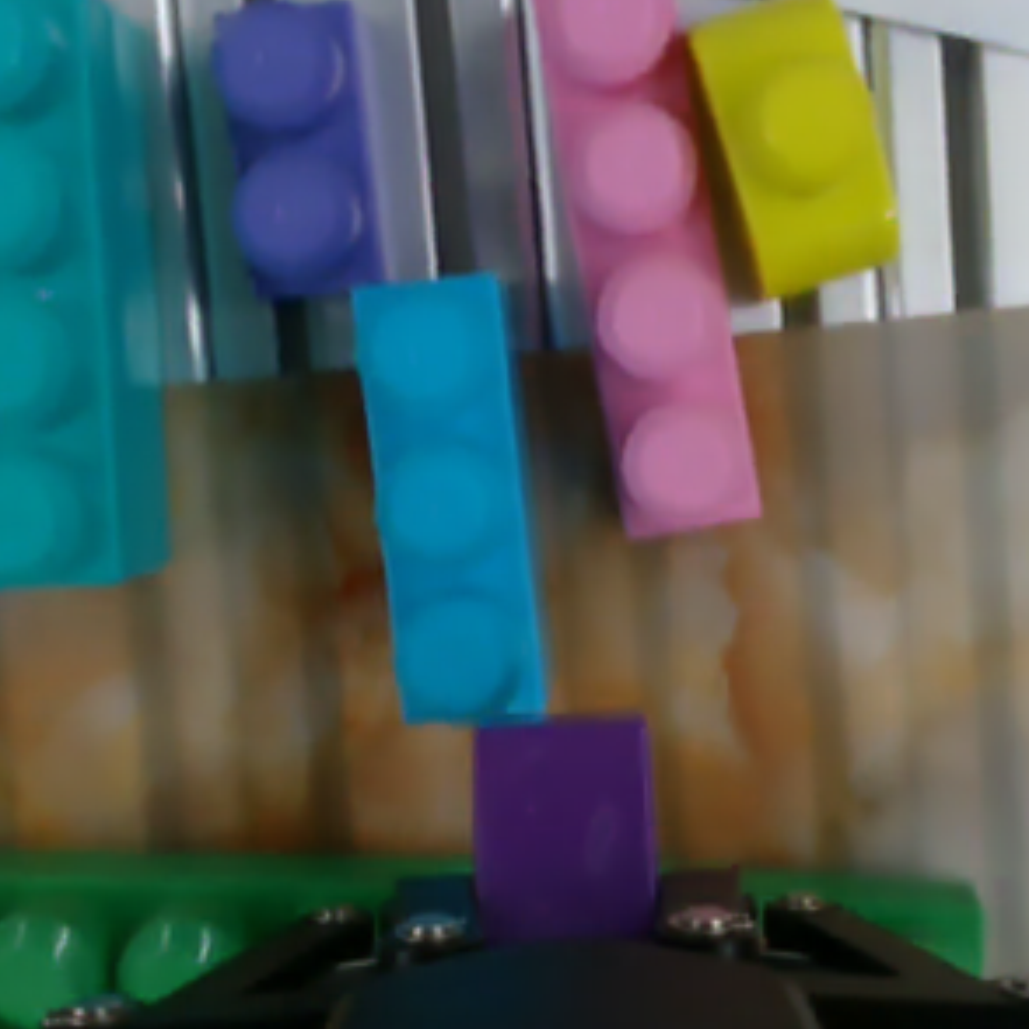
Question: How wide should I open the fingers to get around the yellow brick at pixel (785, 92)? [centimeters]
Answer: 3.1 cm

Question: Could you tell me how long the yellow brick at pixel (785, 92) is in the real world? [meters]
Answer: 0.059 m

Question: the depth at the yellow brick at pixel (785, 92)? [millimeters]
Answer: 314 mm

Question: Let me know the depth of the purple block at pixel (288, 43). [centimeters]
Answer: 32.9 cm

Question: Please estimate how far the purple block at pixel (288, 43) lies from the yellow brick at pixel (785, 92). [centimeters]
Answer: 10.3 cm

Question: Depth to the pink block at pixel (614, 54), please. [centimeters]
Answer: 32.9 cm

